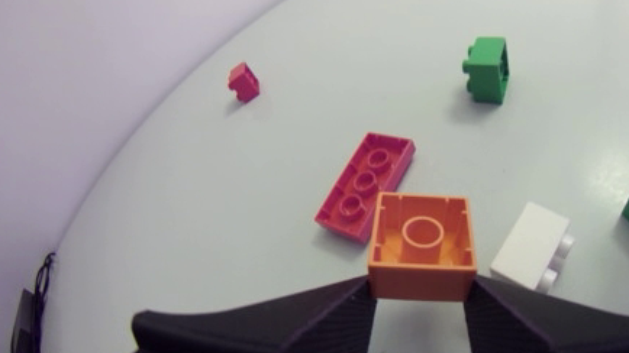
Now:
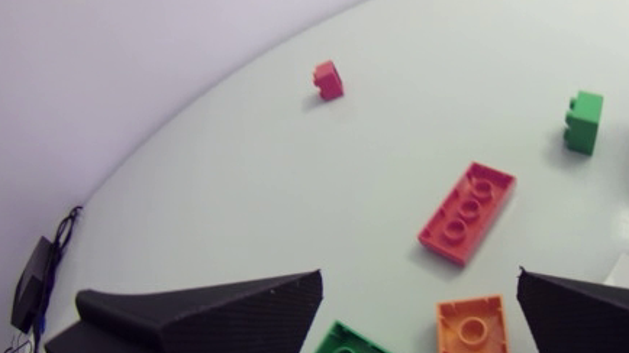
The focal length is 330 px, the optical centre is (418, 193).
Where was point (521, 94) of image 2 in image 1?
[424, 56]
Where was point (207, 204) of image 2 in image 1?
[150, 226]
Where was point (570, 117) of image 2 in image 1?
[466, 65]
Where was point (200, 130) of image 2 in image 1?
[142, 157]
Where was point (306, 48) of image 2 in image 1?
[224, 61]
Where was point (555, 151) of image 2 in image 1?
[461, 106]
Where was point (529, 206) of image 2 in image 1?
[431, 167]
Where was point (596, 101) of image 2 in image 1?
[495, 44]
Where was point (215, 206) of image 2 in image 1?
[156, 226]
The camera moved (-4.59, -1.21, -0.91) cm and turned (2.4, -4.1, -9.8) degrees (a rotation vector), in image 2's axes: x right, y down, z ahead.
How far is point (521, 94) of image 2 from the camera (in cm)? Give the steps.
In image 1: (424, 56)
Lens distortion: too large to triangulate
Depth by eye: about 26.0 cm
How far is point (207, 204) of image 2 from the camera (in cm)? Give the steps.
In image 1: (150, 226)
Lens distortion: too large to triangulate
Depth by eye: about 27.5 cm
